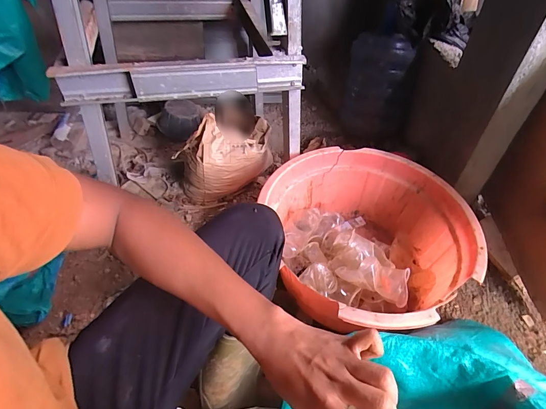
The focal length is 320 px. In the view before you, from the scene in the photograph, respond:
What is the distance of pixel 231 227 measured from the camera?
0.505 m

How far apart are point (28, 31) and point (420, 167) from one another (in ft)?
4.417

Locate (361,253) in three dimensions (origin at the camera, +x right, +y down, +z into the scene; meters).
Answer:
(0.241, 0.132, 0.857)

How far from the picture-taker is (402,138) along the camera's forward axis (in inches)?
50.85

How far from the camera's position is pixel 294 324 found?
1.057 ft

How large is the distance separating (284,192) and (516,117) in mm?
659

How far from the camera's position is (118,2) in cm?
124.8

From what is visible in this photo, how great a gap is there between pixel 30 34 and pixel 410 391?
1508 mm

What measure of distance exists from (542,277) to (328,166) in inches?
26.71

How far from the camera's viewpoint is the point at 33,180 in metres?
0.287

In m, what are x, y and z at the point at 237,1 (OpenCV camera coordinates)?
(-0.121, -0.710, 1.138)

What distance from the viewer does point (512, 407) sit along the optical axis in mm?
500

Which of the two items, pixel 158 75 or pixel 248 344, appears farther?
pixel 158 75

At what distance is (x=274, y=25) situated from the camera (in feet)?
2.450

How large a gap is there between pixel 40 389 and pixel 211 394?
1.089 feet

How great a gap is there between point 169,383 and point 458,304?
824 mm

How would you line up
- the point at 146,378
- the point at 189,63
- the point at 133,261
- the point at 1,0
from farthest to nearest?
the point at 1,0
the point at 189,63
the point at 146,378
the point at 133,261

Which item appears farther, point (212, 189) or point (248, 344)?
point (212, 189)

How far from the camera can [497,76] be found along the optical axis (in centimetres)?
97.5

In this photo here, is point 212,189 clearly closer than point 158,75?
No

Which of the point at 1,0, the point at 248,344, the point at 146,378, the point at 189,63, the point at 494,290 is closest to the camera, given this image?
the point at 248,344

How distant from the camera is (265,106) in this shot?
165.9cm

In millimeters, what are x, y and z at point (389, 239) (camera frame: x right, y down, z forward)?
(370, 111, 997)
